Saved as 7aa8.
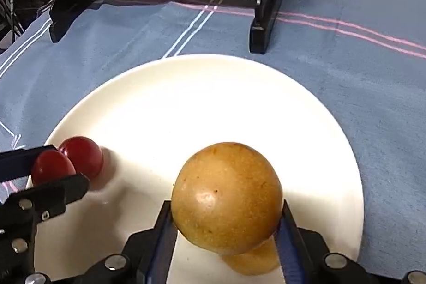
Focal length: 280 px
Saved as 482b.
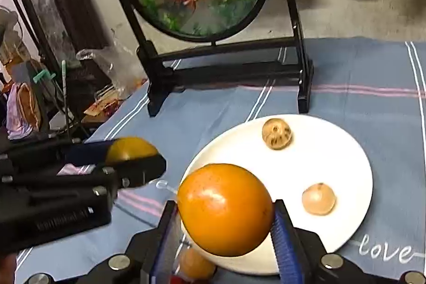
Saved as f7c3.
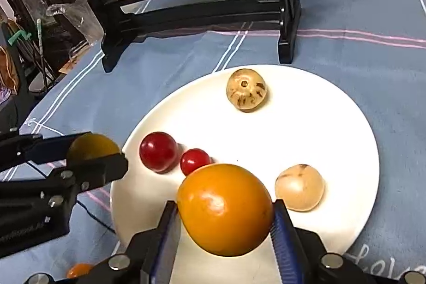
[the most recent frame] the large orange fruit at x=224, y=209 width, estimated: 35 mm
